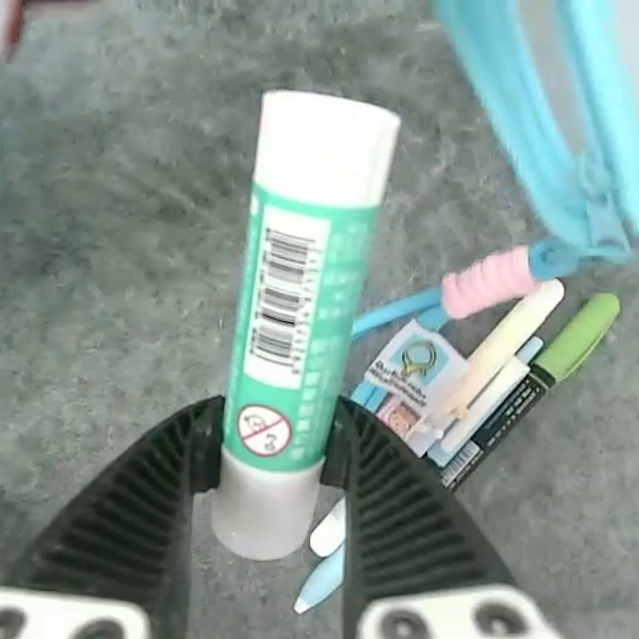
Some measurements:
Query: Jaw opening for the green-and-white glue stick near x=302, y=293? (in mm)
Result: approximately 21 mm
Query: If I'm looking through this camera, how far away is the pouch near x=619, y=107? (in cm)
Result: approximately 13.1 cm
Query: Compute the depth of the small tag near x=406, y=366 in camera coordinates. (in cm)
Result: approximately 23.1 cm
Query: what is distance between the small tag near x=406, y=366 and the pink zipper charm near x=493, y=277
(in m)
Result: approximately 0.047 m
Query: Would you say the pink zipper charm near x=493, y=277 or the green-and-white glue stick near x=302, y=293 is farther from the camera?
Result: the pink zipper charm
